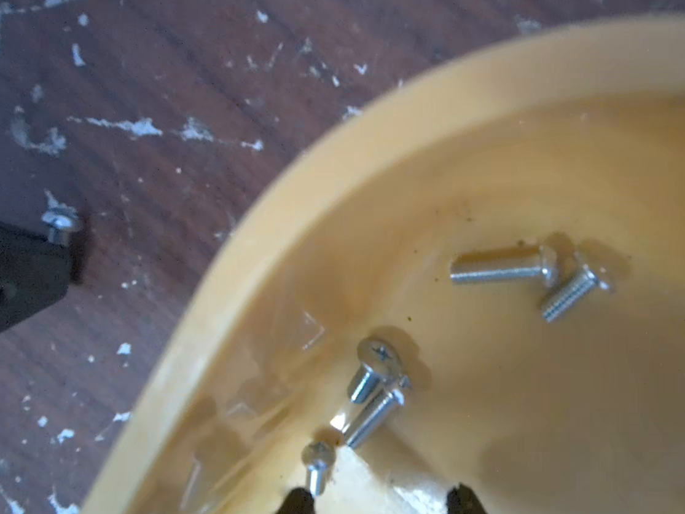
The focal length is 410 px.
Next, the distance between pixel x=23, y=5 and pixel x=107, y=240. Measure in cm. Reply in plain English.
My estimate is 6.6 centimeters.
How far does the camera sit from pixel x=472, y=501, in cm? Reply in plain English.
Looks like 8.4 centimeters.
Determine whether pixel x=107, y=240 is located at a distance greater than 7 centimeters from the camera.
Yep.
Is the camera more than 30 centimeters away from pixel x=23, y=5?
Nope.
Estimate depth: pixel x=623, y=484. Measure in cm. Reply in plain English.
Roughly 9.3 centimeters from the viewpoint.
